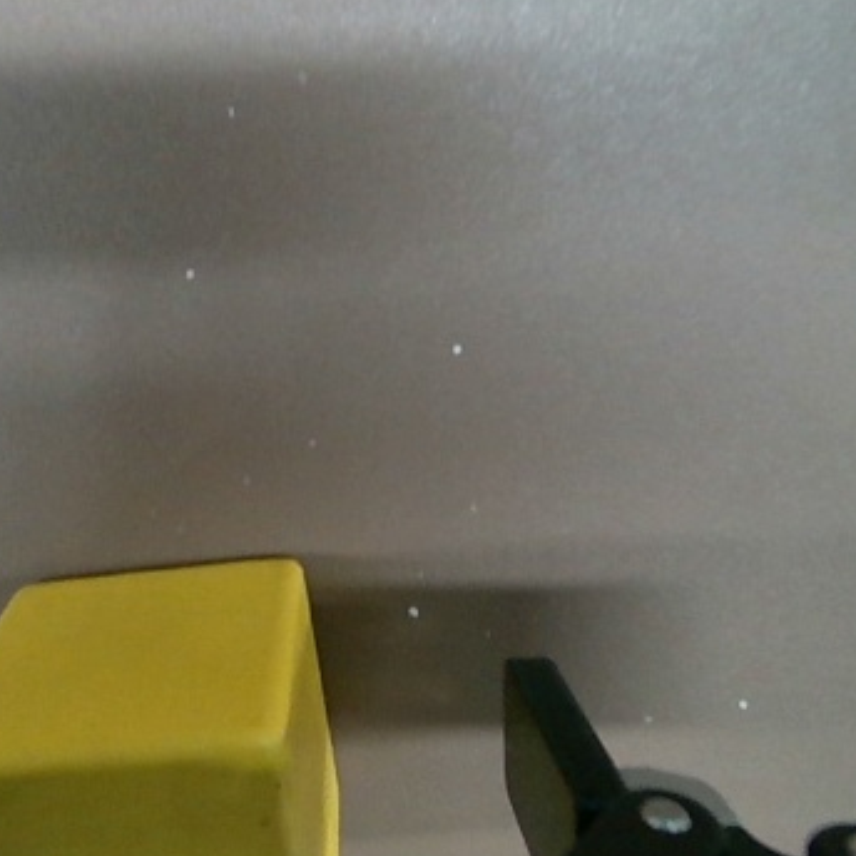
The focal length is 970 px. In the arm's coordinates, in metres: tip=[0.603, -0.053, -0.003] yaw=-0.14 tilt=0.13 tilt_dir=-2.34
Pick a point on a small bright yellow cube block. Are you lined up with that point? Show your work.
Small bright yellow cube block: at (123, 767)
Where the gripper would land: (224, 685)
Offset right in the picture ≈ -0.007 m
Offset up in the picture ≈ 0.014 m, after correcting for the viewing angle (in raw pixels, the point is below the landing spot)
Picture right, in the arm's axes = (cos(yaw), sin(yaw)) = (cos(-0.14), sin(-0.14)) = (0.990, -0.140)
Picture up, in the arm's axes = (-sin(yaw), cos(yaw)) = (0.140, 0.990)
Move = offset right * picture right + offset up * picture up = -0.007 * (0.990, -0.140) + 0.014 * (0.140, 0.990) = (-0.005, 0.015) m
New position = tip + move = (0.603, -0.053) + (-0.005, 0.015) = (0.598, -0.038) m
Length of the move = sqrt((-0.005)^2 + 0.015^2) = 0.016 m
Lined up (within 0.02 m)? 0.016 < 0.02, so yes
